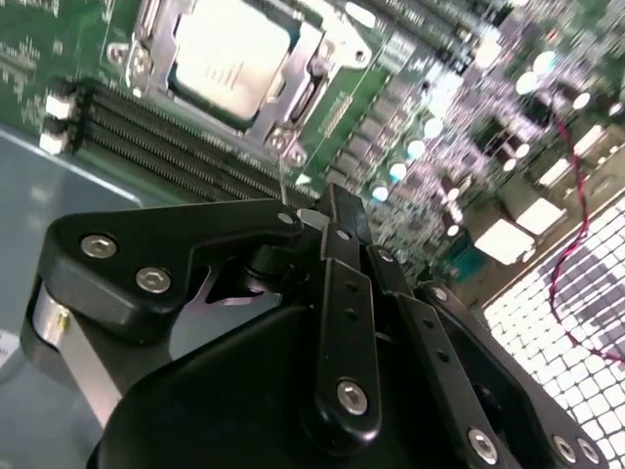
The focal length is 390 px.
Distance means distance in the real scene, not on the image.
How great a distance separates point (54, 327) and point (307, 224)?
0.072 m

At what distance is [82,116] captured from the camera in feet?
0.599

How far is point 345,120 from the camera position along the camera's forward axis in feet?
0.604

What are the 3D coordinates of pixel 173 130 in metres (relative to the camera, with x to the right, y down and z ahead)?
(-0.068, -0.050, 0.191)

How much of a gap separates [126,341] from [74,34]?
0.540 ft

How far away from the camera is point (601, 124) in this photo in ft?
0.537

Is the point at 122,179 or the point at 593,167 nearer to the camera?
the point at 593,167

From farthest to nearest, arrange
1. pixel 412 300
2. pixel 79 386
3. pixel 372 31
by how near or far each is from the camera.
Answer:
pixel 372 31 > pixel 412 300 > pixel 79 386

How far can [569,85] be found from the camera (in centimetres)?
16.8

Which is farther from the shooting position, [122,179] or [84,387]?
[122,179]

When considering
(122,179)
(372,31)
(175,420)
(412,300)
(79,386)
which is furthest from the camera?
(122,179)

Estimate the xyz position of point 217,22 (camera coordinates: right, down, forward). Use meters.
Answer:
(-0.038, -0.086, 0.157)

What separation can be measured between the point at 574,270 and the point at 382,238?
9.3 cm

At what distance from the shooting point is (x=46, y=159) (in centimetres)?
19.6

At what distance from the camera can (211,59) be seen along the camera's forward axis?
0.165 meters

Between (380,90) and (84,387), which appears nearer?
(84,387)

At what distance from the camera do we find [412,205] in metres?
0.207

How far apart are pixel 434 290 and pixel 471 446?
0.059m

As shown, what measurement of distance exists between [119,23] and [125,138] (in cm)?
5.2

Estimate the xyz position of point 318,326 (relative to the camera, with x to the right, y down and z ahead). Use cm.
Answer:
(0.2, 1.8, 7.5)

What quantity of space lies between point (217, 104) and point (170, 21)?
0.037 metres

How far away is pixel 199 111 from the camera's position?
18.2 centimetres

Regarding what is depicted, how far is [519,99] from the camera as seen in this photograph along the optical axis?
0.172 meters
